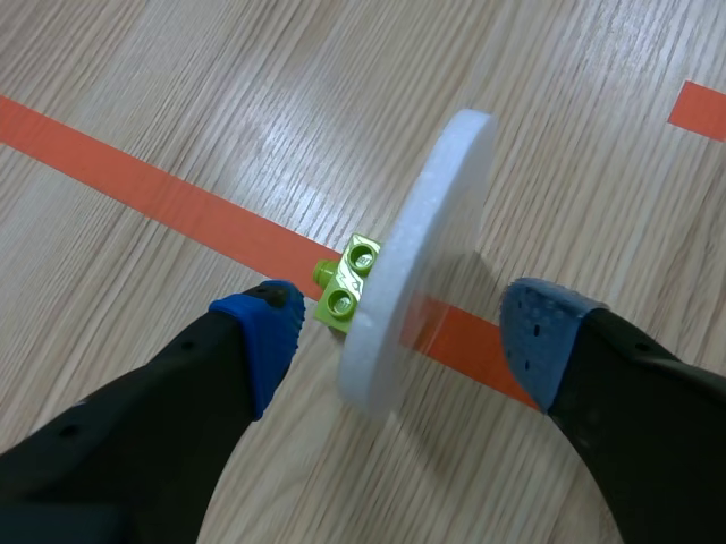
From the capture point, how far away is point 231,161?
192 millimetres

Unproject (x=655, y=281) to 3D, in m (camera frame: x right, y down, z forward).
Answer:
(0.099, 0.000, 0.152)

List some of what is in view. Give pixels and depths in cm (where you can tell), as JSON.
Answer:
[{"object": "white card", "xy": [422, 255], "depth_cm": 8.0}, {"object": "lime-green brick", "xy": [346, 285]}]

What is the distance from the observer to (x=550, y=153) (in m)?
0.169

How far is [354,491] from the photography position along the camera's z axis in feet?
0.502

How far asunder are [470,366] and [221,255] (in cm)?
10.7

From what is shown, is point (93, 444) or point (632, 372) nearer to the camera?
point (93, 444)

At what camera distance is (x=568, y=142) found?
16.8 centimetres

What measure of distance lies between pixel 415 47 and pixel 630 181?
10.3 cm

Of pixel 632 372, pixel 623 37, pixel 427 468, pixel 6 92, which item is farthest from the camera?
pixel 6 92

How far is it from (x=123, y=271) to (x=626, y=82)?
218mm

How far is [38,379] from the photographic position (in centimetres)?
18.4

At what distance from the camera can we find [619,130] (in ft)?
0.544

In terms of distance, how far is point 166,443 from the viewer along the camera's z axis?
3.13 inches

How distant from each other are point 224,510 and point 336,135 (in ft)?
0.496

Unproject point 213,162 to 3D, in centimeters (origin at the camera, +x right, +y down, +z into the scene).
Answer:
(-6.7, -5.2, 19.3)

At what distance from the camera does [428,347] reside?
159 mm

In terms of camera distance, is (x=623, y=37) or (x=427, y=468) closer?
(x=427, y=468)
